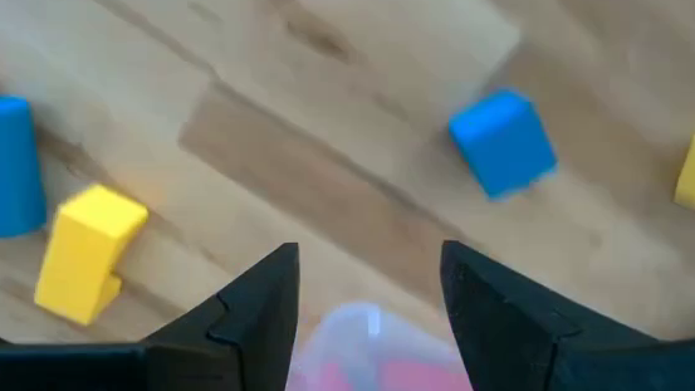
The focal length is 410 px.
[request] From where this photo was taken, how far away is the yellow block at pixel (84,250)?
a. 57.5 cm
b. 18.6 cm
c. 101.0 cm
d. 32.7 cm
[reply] b.
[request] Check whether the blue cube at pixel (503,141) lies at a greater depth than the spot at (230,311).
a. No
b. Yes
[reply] b.
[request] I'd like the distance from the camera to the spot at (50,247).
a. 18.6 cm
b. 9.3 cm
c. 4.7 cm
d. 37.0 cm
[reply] a.
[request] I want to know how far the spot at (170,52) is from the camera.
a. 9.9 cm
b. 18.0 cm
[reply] b.
